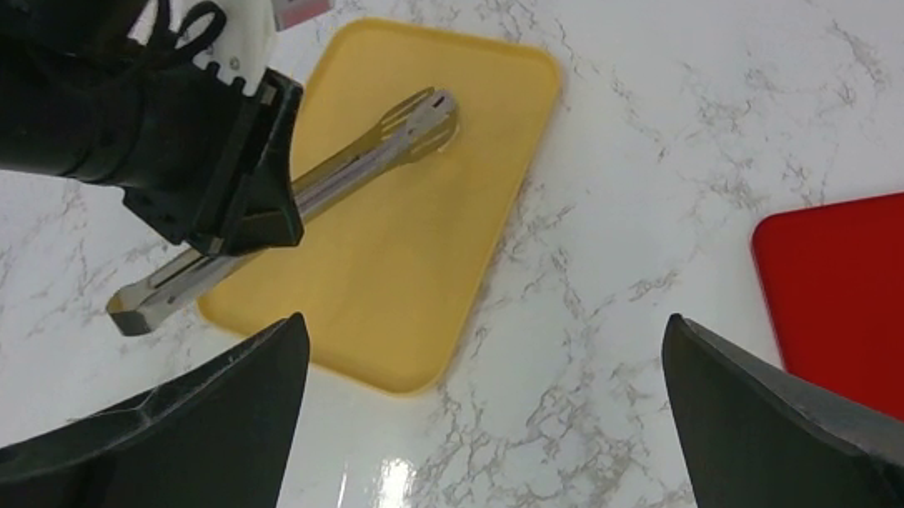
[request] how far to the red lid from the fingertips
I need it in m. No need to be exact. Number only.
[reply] 0.38
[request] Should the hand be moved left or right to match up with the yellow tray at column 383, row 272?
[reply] left
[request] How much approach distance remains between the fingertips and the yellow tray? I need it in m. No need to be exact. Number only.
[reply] 0.23
